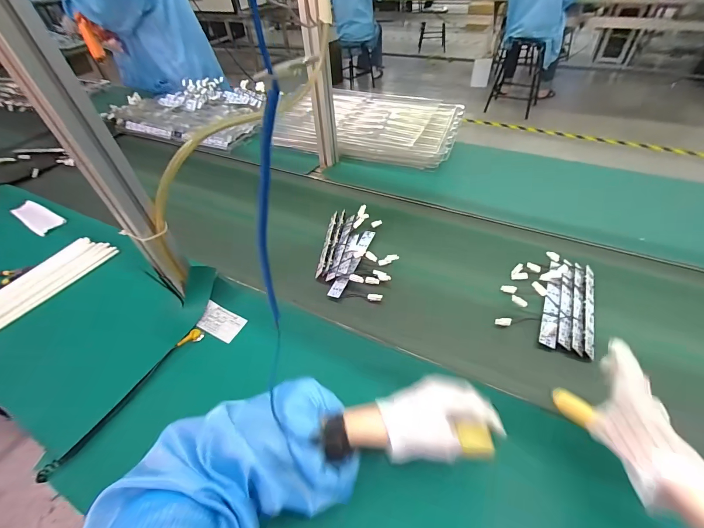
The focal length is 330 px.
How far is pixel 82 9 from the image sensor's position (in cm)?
116.5

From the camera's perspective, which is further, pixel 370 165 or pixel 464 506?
pixel 370 165

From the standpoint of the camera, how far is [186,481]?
313 mm

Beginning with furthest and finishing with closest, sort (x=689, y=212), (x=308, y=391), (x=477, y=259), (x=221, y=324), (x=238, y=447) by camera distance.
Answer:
(x=689, y=212) → (x=477, y=259) → (x=221, y=324) → (x=308, y=391) → (x=238, y=447)

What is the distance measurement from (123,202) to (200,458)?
0.339 m

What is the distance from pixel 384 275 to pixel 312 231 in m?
0.211

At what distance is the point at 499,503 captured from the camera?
426 mm

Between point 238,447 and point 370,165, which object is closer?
point 238,447

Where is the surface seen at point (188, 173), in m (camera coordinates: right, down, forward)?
(-0.411, -0.229, 0.820)

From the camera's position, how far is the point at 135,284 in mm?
998

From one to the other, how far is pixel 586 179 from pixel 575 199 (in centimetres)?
5.7

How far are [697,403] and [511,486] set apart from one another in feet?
1.686

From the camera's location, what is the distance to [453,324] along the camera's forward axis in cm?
56.9

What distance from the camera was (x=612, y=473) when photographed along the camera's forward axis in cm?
39.4

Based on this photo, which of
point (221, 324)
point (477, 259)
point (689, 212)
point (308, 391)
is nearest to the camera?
point (308, 391)

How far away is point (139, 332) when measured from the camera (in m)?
1.262

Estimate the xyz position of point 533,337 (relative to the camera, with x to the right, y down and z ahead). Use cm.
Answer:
(29.6, 12.0, 53.3)

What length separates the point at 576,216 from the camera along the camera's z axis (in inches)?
33.98

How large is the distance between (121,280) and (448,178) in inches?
38.20

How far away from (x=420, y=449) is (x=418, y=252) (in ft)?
1.327

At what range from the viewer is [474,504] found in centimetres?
42.9

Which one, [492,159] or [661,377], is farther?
[492,159]

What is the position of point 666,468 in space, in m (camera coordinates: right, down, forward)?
(0.279, 0.181, 0.291)
